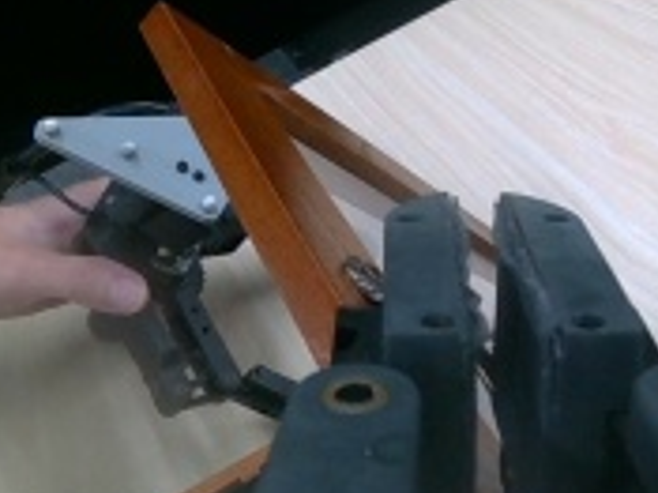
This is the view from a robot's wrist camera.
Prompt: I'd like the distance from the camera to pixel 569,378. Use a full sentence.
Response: The camera sees pixel 569,378 at a depth of 0.078m.

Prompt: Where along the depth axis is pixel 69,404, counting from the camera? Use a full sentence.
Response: From the look of it, pixel 69,404 is 0.435m from the camera.

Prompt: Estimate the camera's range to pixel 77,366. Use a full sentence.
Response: Pixel 77,366 lies at roughly 0.451m from the camera.

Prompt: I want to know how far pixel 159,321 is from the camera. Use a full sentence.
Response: The camera is separated from pixel 159,321 by 0.353m.

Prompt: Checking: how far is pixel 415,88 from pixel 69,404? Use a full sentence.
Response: The distance separating pixel 415,88 and pixel 69,404 is roughly 0.278m.

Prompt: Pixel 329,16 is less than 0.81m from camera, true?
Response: no

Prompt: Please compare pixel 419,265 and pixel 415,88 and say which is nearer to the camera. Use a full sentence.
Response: Comparing pixel 419,265 with pixel 415,88, the nearer to the camera is pixel 419,265.

